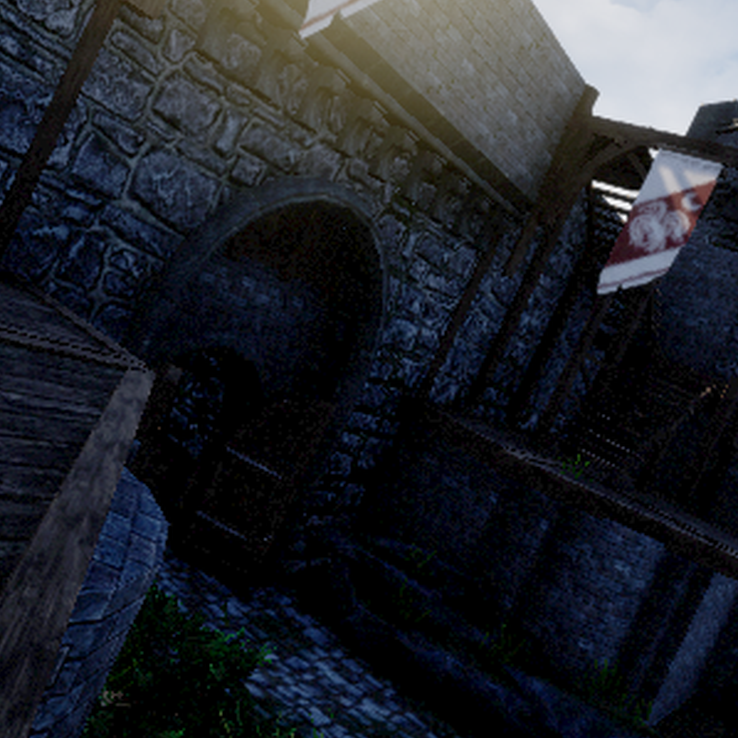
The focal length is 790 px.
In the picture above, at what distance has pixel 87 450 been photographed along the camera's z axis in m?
4.30

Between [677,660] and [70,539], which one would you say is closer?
[70,539]

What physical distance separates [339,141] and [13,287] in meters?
5.31

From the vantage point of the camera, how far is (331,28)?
31.1 feet

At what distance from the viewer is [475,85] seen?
486 inches

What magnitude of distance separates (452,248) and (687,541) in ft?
21.9

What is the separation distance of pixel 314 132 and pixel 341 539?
7.47 meters

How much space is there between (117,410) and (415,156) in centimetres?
875

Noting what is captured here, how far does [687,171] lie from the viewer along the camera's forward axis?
45.5 feet

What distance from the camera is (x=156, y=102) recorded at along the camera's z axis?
852 cm

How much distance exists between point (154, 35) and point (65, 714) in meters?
6.80

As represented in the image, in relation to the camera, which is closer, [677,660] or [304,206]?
[304,206]

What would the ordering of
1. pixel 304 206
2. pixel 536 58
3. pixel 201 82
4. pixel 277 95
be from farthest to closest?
pixel 536 58
pixel 304 206
pixel 277 95
pixel 201 82

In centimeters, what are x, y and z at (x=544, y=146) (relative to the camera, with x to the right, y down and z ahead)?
(329, -428, 1492)

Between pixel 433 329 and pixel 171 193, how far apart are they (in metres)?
7.36

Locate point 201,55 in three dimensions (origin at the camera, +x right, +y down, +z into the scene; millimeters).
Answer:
(-1964, -3668, 8676)

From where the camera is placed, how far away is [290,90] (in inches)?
394

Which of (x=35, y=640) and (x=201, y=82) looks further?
(x=201, y=82)

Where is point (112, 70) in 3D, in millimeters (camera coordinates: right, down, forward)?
(-2761, -3213, 7923)

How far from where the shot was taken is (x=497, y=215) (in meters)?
15.2

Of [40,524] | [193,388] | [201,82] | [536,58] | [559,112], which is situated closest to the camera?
[40,524]

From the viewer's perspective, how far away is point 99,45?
7666 millimetres

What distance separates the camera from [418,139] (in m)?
12.0
